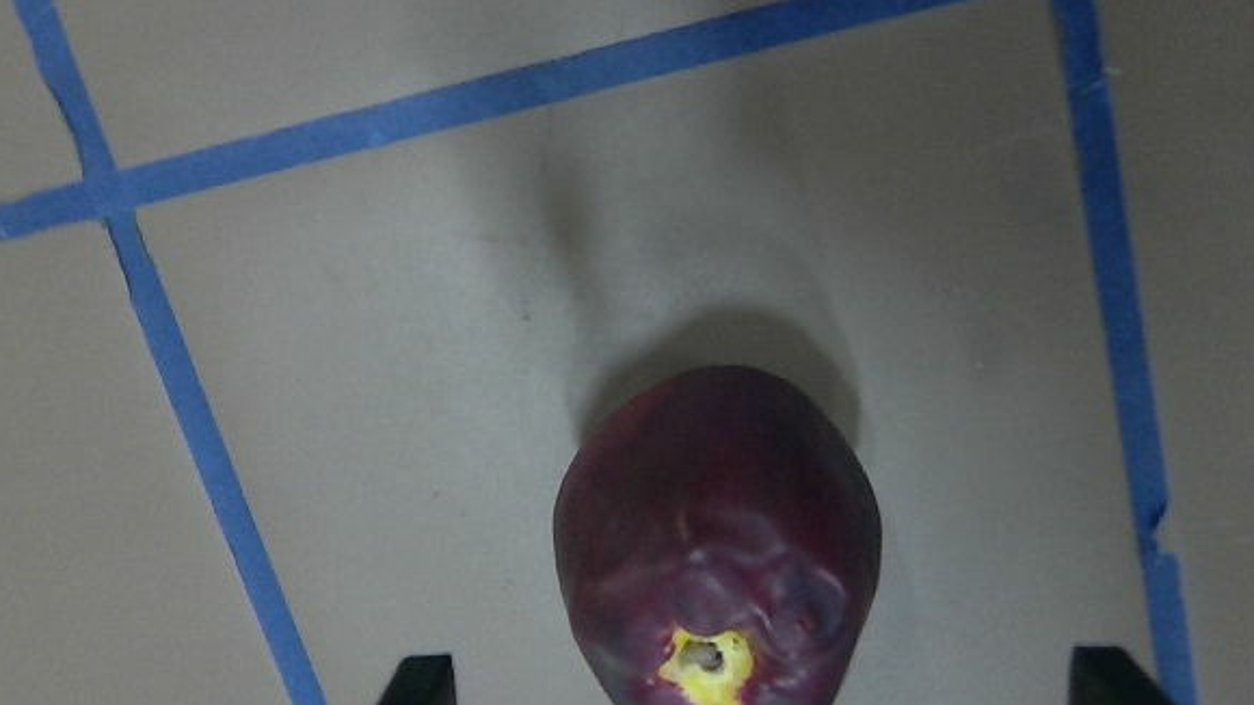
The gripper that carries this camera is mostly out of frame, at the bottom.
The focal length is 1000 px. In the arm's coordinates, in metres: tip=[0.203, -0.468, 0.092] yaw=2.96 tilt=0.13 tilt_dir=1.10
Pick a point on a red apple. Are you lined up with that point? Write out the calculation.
Red apple: at (718, 513)
Where the gripper would land: (749, 562)
Error right in the image ≈ -0.006 m
Error up in the image ≈ 0.009 m
Image right, in the arm's axes = (cos(yaw), sin(yaw)) = (cos(2.96), sin(2.96)) = (-0.984, 0.181)
Image up, in the arm's axes = (-sin(yaw), cos(yaw)) = (-0.181, -0.984)
Move = error right * image right + error up * image up = -0.006 * (-0.984, 0.181) + 0.009 * (-0.181, -0.984) = (0.004, -0.010) m
New position = tip + move = (0.203, -0.468) + (0.004, -0.010) = (0.207, -0.478) m
Distance to move = sqrt(0.004^2 + (-0.010)^2) = 0.011 m
Lined up (within 0.02 m)? 0.011 < 0.02, so yes
